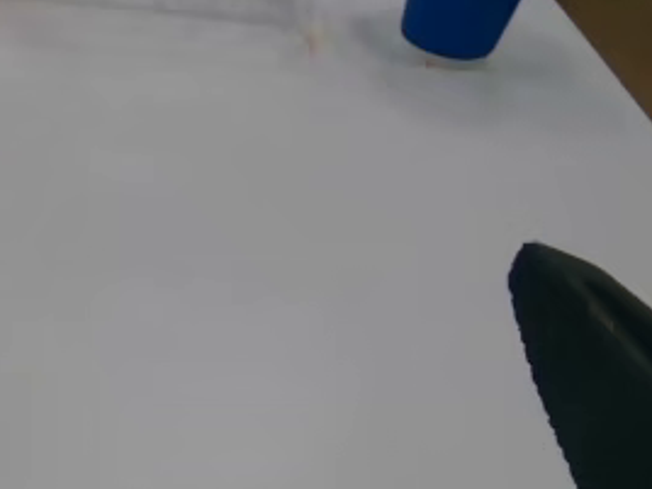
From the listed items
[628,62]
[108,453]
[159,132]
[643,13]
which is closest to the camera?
[108,453]

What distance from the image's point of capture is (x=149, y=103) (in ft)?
1.385

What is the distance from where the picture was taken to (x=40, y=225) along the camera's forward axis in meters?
0.328

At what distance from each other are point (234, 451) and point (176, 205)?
0.135m

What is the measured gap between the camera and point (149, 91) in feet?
1.420

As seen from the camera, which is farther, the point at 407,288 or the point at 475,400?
the point at 407,288

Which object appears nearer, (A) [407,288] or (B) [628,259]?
(A) [407,288]

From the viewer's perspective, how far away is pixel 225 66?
0.469 m

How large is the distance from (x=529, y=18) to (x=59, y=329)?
443 mm

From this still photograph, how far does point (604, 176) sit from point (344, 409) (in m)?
0.237

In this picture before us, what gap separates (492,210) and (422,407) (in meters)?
0.142

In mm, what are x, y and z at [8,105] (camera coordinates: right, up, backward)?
(-164, 73, -393)

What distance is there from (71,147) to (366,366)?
181mm

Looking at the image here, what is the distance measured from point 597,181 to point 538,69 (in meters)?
0.122

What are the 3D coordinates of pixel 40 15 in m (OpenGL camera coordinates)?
(-0.176, 0.143, -0.474)

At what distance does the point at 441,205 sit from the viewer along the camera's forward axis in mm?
407

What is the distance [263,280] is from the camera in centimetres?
33.5

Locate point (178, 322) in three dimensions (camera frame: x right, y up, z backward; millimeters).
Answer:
(-58, -30, -305)

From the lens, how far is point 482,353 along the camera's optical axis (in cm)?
33.4

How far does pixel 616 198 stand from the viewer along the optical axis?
446 mm

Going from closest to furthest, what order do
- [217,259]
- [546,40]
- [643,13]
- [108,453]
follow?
[108,453] → [217,259] → [546,40] → [643,13]

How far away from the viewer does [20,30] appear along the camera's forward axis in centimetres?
45.3
